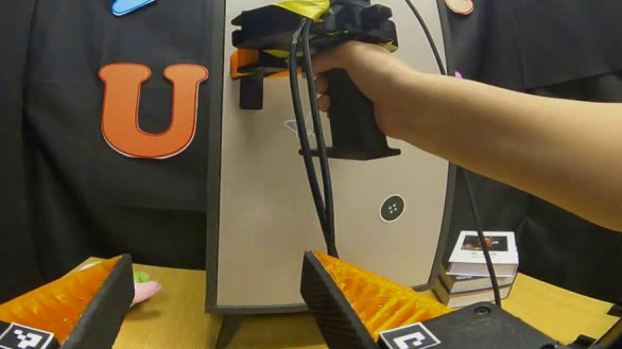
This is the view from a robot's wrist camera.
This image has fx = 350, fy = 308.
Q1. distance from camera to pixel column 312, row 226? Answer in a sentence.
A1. It's about 0.476 metres away.

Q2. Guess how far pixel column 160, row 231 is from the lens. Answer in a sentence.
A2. Its depth is about 0.847 metres.

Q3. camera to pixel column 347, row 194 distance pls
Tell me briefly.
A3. Roughly 0.478 metres.

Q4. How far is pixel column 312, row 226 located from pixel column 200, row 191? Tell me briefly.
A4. ~0.462 metres

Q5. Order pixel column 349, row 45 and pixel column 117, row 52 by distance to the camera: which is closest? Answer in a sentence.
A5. Pixel column 349, row 45 is closer to the camera.

